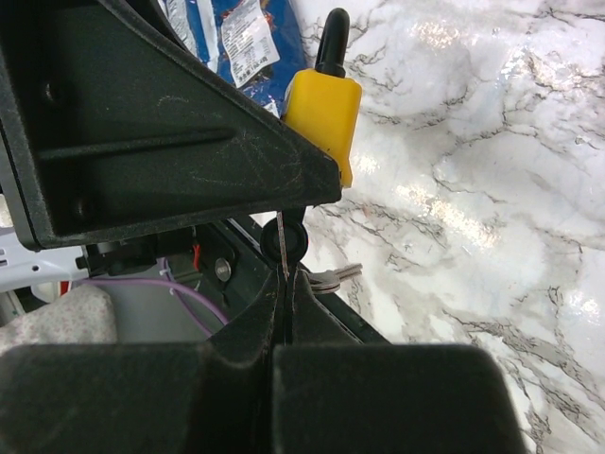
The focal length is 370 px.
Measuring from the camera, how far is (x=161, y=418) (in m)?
0.030

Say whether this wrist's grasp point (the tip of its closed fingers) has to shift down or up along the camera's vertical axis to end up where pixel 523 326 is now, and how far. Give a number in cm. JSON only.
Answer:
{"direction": "down", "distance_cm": 5.1}

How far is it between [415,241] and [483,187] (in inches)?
2.69

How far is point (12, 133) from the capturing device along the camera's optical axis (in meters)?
0.087

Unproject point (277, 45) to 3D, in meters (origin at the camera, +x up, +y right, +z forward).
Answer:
(0.161, -0.024, 0.324)

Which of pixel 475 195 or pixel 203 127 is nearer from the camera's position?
pixel 203 127

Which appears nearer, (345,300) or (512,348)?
(512,348)

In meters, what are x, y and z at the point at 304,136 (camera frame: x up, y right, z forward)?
(0.029, 0.000, 0.117)

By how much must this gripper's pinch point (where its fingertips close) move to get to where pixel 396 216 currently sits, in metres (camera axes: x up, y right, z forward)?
(0.031, 0.084, 0.167)

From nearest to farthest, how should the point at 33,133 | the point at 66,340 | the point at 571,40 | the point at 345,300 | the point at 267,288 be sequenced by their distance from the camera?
the point at 33,133 → the point at 267,288 → the point at 571,40 → the point at 345,300 → the point at 66,340

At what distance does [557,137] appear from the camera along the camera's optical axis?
235mm

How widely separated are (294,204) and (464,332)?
0.241 m

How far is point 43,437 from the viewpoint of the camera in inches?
1.16

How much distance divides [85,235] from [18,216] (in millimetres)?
16

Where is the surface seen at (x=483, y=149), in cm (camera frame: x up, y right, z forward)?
(5.6, 12.8, 26.4)

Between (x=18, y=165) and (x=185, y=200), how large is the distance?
0.040 meters

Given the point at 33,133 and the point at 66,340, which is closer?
the point at 33,133

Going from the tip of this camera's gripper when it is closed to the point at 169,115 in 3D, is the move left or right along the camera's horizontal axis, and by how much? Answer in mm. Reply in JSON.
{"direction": "left", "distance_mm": 32}

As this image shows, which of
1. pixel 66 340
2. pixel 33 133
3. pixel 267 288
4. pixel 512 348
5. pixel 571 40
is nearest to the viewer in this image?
pixel 33 133

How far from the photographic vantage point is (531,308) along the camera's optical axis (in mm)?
260

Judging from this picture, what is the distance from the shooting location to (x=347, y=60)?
322mm

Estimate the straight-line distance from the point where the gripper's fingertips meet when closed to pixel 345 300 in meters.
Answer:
0.226

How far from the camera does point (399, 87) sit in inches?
11.64

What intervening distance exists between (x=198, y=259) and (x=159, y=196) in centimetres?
41.2

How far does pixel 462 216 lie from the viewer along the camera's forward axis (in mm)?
281

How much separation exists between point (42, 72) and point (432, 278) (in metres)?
0.284

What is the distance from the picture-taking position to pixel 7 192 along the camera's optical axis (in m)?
0.090
